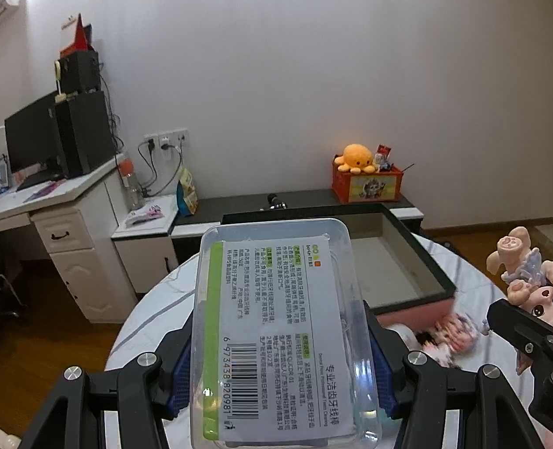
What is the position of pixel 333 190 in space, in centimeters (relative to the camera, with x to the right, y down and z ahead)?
(30.8, -18.4, 143.7)

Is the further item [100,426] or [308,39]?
[308,39]

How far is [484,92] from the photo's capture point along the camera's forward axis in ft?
3.943

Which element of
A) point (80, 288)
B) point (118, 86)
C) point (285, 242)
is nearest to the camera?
point (285, 242)

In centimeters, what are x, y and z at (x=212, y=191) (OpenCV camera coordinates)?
(-34.0, -18.0, 141.6)

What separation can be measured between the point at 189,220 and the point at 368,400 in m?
1.235

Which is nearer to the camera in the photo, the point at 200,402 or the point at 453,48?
the point at 200,402

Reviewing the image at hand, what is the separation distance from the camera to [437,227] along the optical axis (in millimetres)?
1664

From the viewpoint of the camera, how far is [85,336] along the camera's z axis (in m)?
1.050

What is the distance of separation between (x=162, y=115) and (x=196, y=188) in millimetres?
437

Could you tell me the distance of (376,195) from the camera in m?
1.274

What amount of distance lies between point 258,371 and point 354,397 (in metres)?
0.030

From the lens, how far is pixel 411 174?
1465 mm

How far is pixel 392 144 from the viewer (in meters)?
1.371

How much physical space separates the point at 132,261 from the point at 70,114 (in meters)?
0.737

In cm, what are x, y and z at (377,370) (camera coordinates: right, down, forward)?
(3.2, 4.7, 7.3)

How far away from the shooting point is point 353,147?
47.50 inches

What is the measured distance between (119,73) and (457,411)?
1626 millimetres

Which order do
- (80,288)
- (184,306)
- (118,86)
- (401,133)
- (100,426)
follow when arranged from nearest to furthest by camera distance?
(100,426)
(184,306)
(80,288)
(118,86)
(401,133)

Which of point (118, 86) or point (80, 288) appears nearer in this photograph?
point (80, 288)

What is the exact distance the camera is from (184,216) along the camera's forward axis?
125.0cm

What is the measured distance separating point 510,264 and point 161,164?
56.57 inches

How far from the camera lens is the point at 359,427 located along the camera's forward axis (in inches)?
2.35
